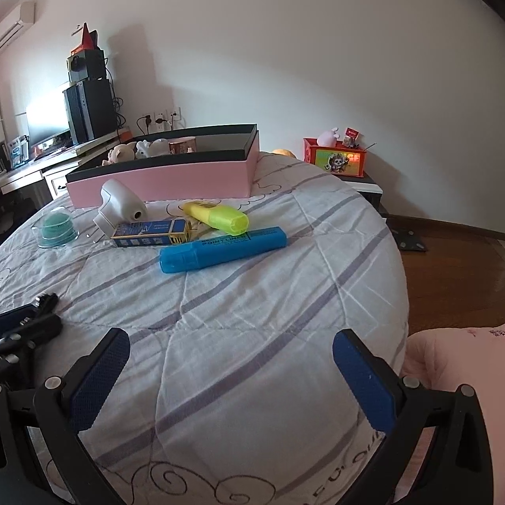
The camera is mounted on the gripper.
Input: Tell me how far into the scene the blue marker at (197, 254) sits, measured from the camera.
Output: 18 centimeters
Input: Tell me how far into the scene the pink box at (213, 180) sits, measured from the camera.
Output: 27 centimeters
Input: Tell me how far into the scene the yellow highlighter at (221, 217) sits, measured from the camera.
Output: 20 centimeters
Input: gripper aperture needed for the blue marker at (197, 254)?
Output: 2 centimeters
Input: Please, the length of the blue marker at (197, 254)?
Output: 10 centimeters
